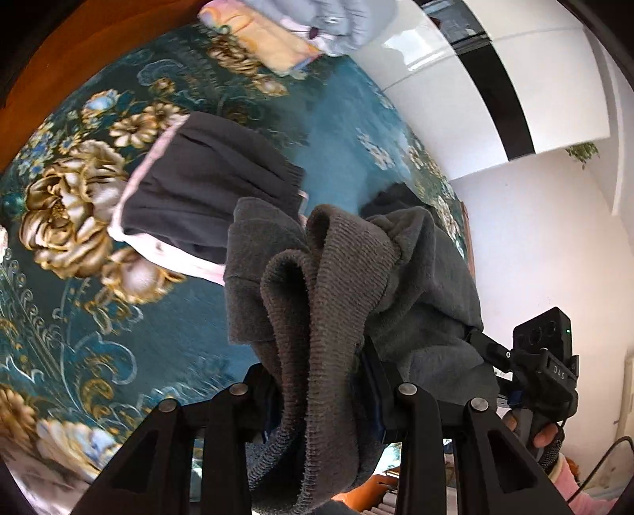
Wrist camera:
viewer distance to the spot at column 501, row 321: 1.679 m
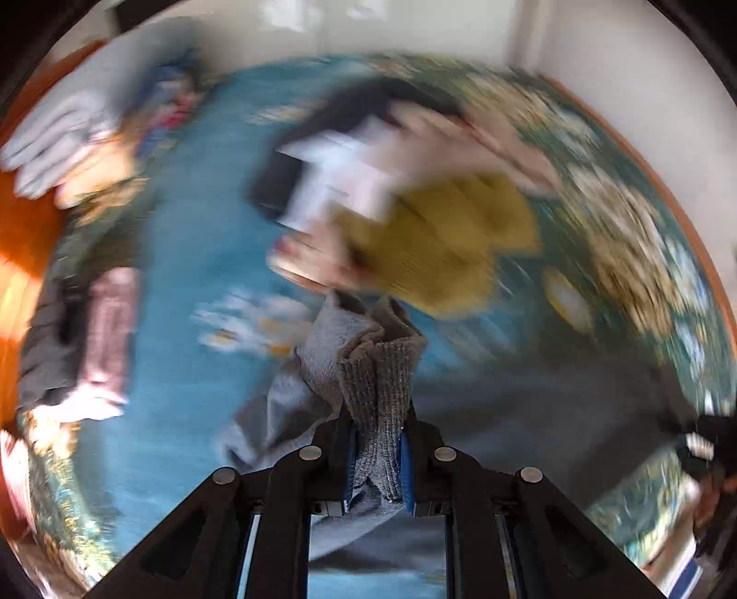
viewer distance to the spot at column 196, row 355: 0.301 m
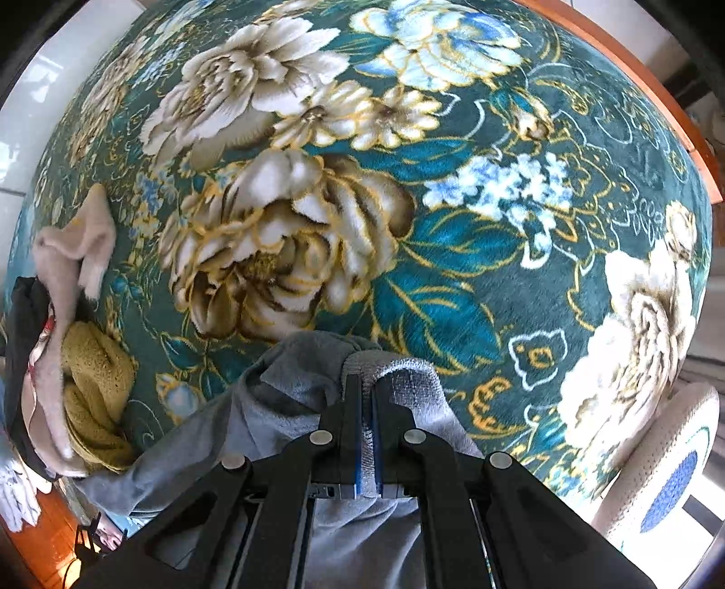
viewer distance to the spot at column 362, row 311: 0.205 m
